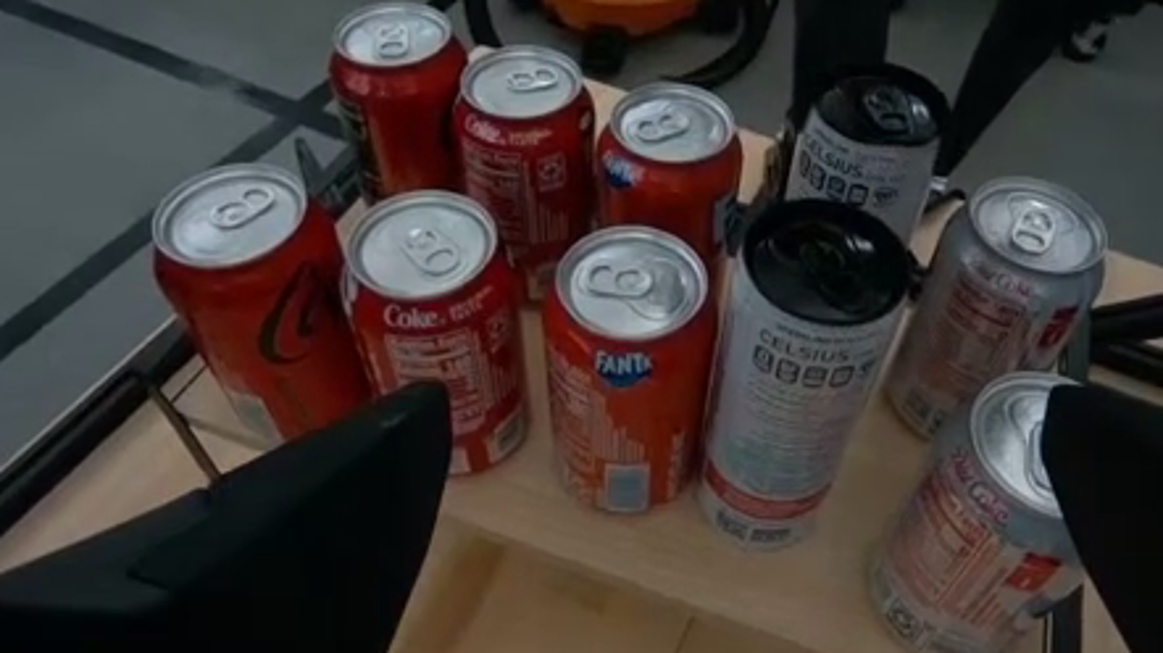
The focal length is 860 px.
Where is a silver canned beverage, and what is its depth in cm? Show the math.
Pixel: (1016, 280)
Opposite edges: (928, 285), (1068, 339)
Size in the image = √((1068 - 928)² + (339 - 285)²) = 150 px
Actual size ≈ 6.0 cm
Distance from the camera = focal length · actual size / size in the image = 860 · 6.0 / 150 = 34.4 cm
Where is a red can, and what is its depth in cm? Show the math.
Pixel: (395, 64)
Opposite edges: (340, 109), (457, 89)
Size in the image = √((457 - 340)² + (109 - 89)²) = 119 px
Actual size ≈ 5.6 cm
Distance from the camera = focal length · actual size / size in the image = 860 · 5.6 / 119 = 40.5 cm
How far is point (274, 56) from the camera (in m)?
2.194
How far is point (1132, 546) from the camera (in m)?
0.090
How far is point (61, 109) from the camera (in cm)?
200.0
